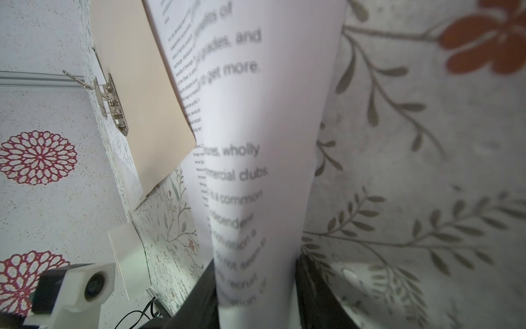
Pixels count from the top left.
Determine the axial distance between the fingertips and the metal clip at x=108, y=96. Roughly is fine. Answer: 11 inches
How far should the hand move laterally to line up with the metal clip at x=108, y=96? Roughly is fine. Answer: 10 inches left
